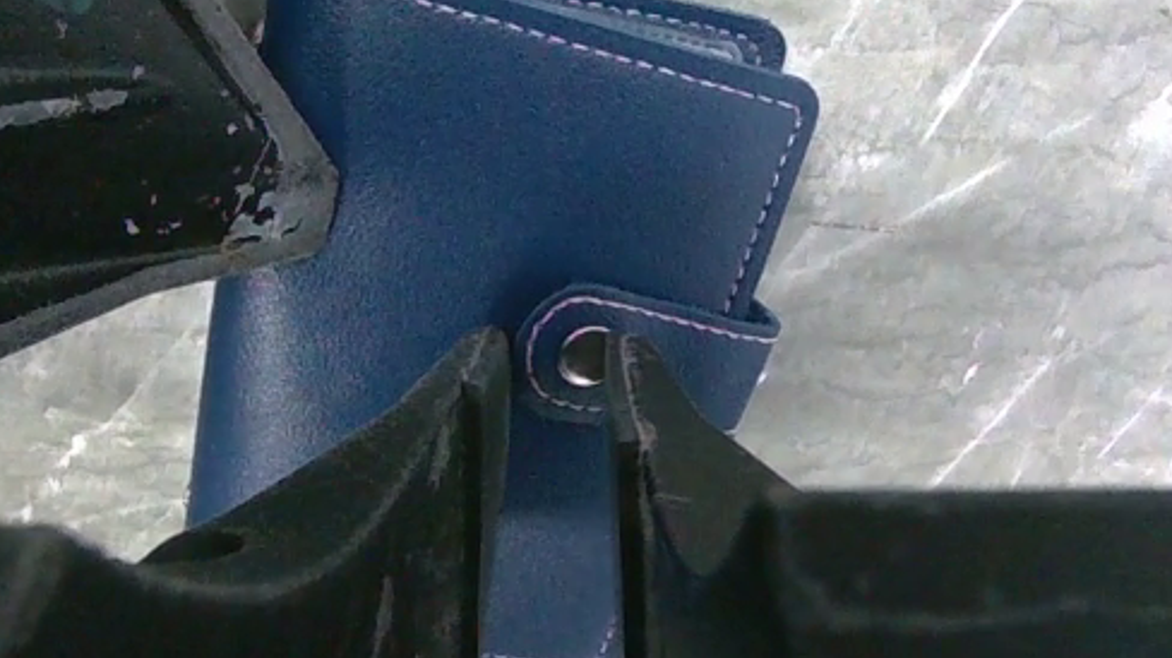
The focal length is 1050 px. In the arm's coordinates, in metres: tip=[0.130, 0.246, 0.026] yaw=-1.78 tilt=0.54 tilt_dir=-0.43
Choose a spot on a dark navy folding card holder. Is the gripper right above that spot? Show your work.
Dark navy folding card holder: at (558, 121)
Going straight down, the gripper lands at: (555, 361)
Error right in the picture: about 0.001 m
Error up in the picture: about 0.034 m
Picture right, in the arm's axes = (cos(yaw), sin(yaw)) = (cos(-1.78), sin(-1.78)) = (-0.208, -0.978)
Picture up, in the arm's axes = (-sin(yaw), cos(yaw)) = (0.978, -0.208)
Move = error right * picture right + error up * picture up = 0.001 * (-0.208, -0.978) + 0.034 * (0.978, -0.208) = (0.033, -0.008) m
Target = tip + move = (0.130, 0.246) + (0.033, -0.008) = (0.163, 0.238) m
Distance to move = sqrt(0.033^2 + (-0.008)^2) = 0.034 m
Lined up (within 0.02 m)? 0.034 >= 0.02, so no
